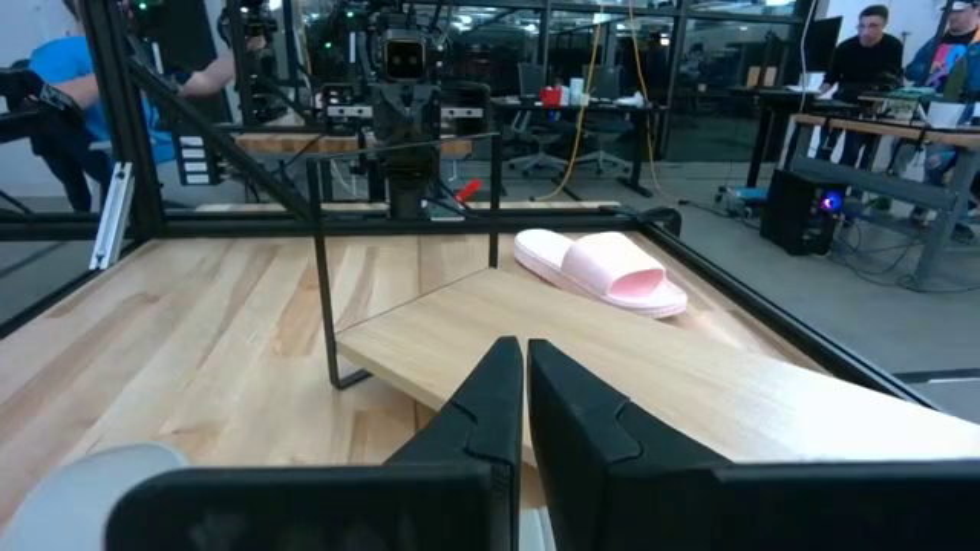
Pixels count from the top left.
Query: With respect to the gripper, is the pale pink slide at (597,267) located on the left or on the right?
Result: The answer is right.
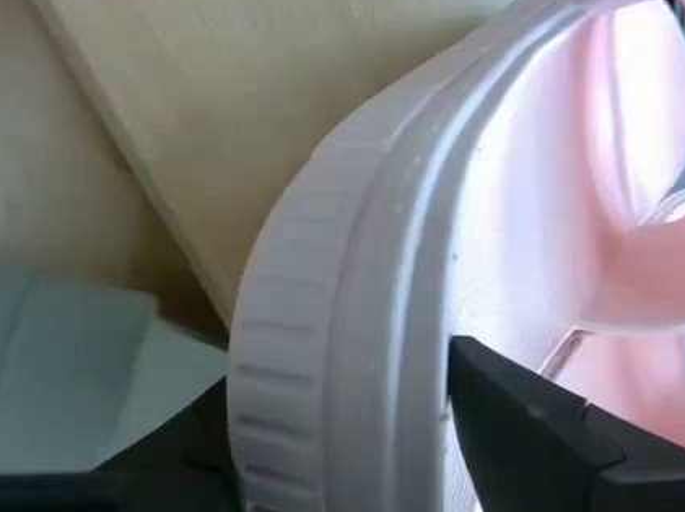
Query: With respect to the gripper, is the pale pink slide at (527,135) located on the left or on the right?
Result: The answer is right.
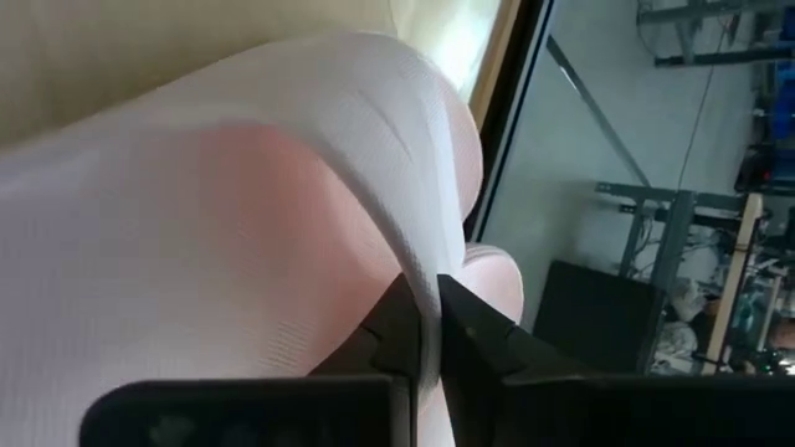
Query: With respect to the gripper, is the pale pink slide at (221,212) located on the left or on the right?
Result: The answer is left.
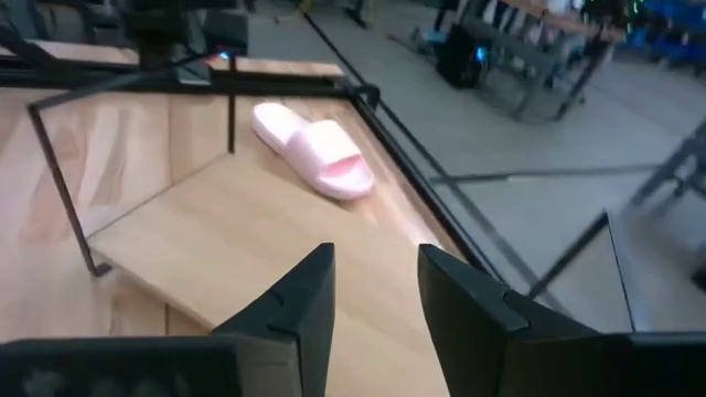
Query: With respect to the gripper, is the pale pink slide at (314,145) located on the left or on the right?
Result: The answer is left.
